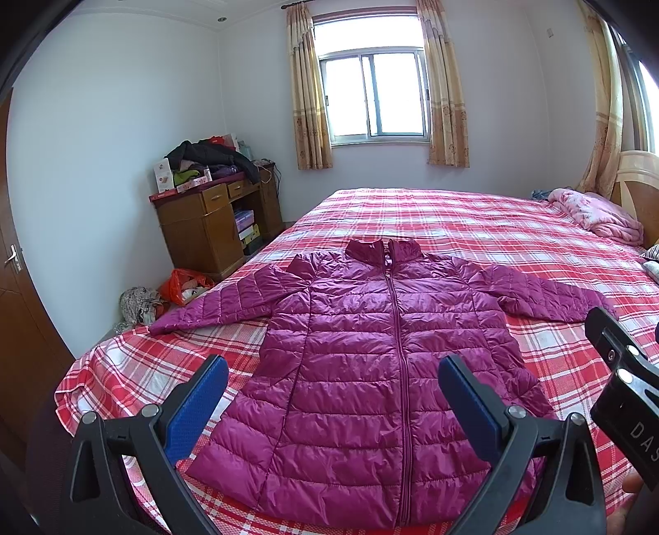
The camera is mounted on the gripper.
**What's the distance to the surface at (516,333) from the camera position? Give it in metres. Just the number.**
0.353

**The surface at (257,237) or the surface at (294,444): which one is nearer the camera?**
surface at (294,444)

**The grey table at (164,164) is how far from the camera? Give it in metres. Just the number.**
not visible

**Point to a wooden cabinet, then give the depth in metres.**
(213,226), 1.609 meters

